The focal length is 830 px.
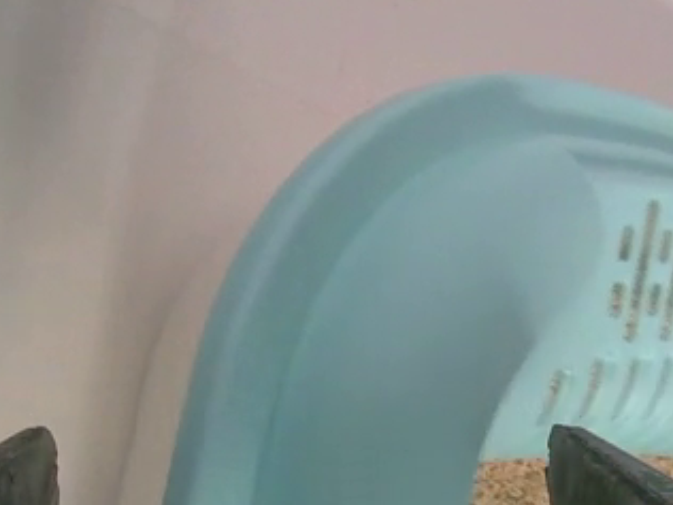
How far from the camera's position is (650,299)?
191 millimetres

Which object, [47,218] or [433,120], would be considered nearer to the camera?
[433,120]

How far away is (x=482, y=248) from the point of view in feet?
0.533

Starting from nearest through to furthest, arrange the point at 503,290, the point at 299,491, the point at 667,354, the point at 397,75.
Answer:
the point at 299,491 < the point at 503,290 < the point at 667,354 < the point at 397,75

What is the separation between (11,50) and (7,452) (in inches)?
4.62

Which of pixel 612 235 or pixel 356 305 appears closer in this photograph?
pixel 356 305

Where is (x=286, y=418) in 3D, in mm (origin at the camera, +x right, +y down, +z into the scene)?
(-9, 30, 145)

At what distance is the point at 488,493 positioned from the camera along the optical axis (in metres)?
0.299

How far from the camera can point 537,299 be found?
6.58 inches

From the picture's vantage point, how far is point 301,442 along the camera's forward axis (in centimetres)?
14.4

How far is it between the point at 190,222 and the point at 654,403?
0.433 ft

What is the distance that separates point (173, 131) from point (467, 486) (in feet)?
0.439

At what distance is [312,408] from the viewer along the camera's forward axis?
0.146m

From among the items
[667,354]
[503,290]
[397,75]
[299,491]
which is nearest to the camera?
[299,491]

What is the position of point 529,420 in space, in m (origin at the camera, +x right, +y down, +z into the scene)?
(0.039, 0.034, 0.165)

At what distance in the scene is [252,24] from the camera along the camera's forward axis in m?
0.248

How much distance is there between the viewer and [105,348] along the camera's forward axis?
22.3 cm

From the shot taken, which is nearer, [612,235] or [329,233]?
[329,233]

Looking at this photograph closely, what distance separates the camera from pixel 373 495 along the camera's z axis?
0.464 ft

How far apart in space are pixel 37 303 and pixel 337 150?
0.344 feet

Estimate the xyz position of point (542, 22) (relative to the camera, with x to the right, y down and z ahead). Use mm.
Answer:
(75, -84, 318)

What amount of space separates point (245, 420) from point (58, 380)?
0.306 ft
